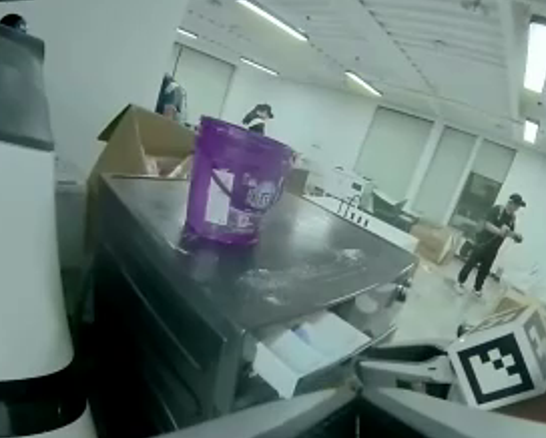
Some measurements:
which of the spot at (424,372) and the spot at (526,71) does the camera see from farther away
Reply in plain English. Answer: Looking at the spot at (424,372) and the spot at (526,71), the one further back is the spot at (526,71).
Find the real distance, not the image one, between the spot at (424,372) and the spot at (526,71). Reply in plain English. Answer: The 3D distance between the spot at (424,372) and the spot at (526,71) comes to 2.89 m.
Calculate the distance from the spot at (486,151) to the spot at (340,272). Reply in plain English. Answer: distance from the spot at (486,151) to the spot at (340,272) is roughly 4.95 m
Give an estimate of the distance between the spot at (290,119) and the spot at (350,63). Reply in plain English. Answer: The spot at (290,119) and the spot at (350,63) are 1.53 m apart.
Estimate the distance between the camera and the spot at (350,63). Reply in plain English. Answer: Along the camera's viewing axis, the spot at (350,63) is 4.89 m out.
The spot at (131,276) closer than the spot at (290,119)? True or false? Answer: true
What's the distance from my viewpoint to the spot at (486,151)? Reply in plain English. Answer: The spot at (486,151) is at a depth of 4.03 m.
How far is the spot at (340,272) from where the picture was taken? Reply in plain English. Answer: The spot at (340,272) sits 0.52 m from the camera.
